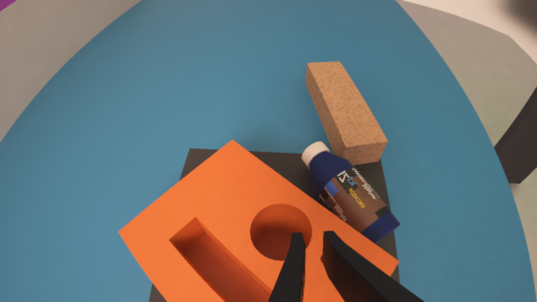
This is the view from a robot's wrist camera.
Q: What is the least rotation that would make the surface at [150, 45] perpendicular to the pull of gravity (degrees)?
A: 0°.
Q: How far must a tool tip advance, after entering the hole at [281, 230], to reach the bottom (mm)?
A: 58 millimetres.
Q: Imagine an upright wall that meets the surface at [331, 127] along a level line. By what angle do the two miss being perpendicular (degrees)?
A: 90°.
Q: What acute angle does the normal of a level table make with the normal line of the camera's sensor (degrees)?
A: 39°.
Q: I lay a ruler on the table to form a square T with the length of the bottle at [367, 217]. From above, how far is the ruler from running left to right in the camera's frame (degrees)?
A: 26°.
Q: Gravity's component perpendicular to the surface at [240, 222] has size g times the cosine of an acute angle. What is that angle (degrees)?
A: 0°.
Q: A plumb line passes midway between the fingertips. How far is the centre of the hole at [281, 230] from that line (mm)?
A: 31 millimetres.
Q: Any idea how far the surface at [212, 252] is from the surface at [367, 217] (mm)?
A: 138 millimetres.
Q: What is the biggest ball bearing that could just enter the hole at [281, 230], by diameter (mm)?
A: 46 millimetres.
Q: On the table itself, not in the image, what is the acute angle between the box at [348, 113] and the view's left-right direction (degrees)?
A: 82°.
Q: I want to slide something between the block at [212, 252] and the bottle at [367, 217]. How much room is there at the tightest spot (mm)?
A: 6 millimetres.
